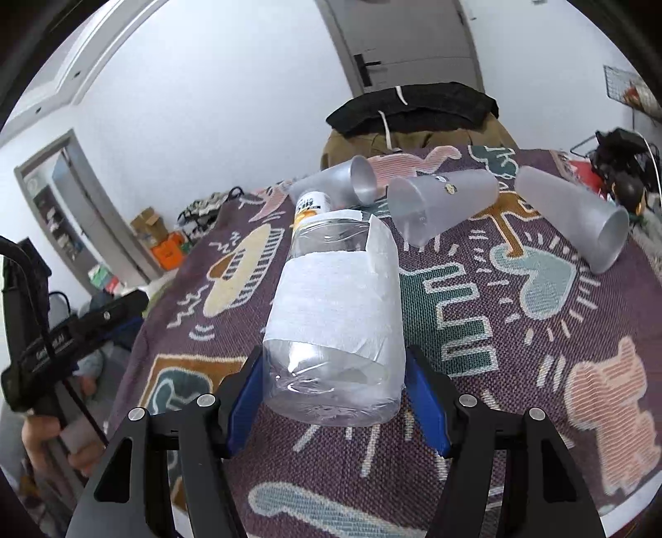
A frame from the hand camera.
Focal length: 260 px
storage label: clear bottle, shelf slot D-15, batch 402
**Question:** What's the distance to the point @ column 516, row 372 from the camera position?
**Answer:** 0.157 m

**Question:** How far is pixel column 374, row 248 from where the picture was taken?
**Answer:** 0.127 m

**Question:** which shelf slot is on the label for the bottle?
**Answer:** the label gives shelf slot D-15.

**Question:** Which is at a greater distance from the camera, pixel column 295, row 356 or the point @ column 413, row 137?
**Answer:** The point @ column 413, row 137

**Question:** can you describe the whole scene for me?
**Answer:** a gripper is reaching around a clear bottle over a purple cloth covered in woven designs, with three translucent cups tipped over behind it. a hand is holding another black device on the left, and the room has white walls, a closed grey door and an open doorway. dark and tan clothing is draped at the far side of the cloth.

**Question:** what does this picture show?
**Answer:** a black gripper with blue pads is around a clear plastic bottle with a white wrap, above a patterned purple cloth with some translucent cups lying on it.

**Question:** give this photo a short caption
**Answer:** gripper at a clear bottle, with tipped cups behind

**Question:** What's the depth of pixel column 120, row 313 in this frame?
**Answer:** 0.133 m

